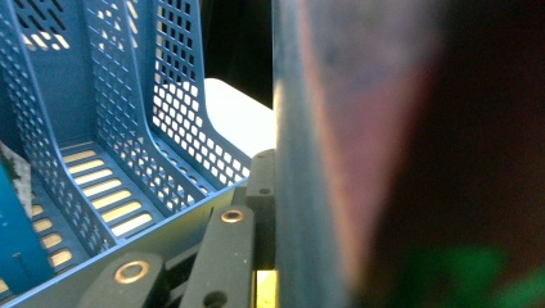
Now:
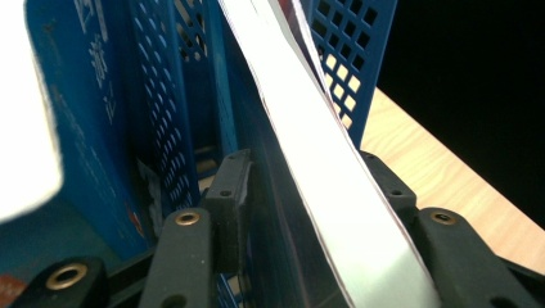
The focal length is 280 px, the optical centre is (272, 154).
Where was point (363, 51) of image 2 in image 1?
[190, 34]
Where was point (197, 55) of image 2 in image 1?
[55, 47]
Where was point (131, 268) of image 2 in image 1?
on the gripper
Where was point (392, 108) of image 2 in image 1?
[263, 110]
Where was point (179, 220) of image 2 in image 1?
on the gripper
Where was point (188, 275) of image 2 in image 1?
on the gripper
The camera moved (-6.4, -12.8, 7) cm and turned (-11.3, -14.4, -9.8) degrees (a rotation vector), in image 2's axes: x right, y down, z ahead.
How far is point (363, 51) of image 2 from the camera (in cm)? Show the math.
Match in image 1: (190, 34)
Lens distortion: small
Corrected for the turn = (190, 34) rotated by (11.3, 14.4, 9.8) degrees = (285, -40)
Shift in y = -40 - 51 = -91 px
Pixels from centre = -40 - 154 = -194 px
Depth = (focal length · move down - pixels from centre · move ahead) / shift = (280 · (-12.8) - (-194) · 7) / (-91) = (-3584 - (-1358)) / (-91) = -2226 / (-91) = 24.5 cm
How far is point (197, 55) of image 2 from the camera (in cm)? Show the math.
Match in image 1: (55, 47)
Lens distortion: small
Corrected for the turn = (55, 47) rotated by (11.3, 14.4, 9.8) degrees = (159, -31)
Shift in y = -31 - 55 = -86 px
Pixels from centre = -31 - 154 = -185 px
Depth = (focal length · move down - pixels from centre · move ahead) / shift = (280 · (-12.8) - (-185) · 7) / (-86) = (-3584 - (-1295)) / (-86) = -2289 / (-86) = 26.6 cm
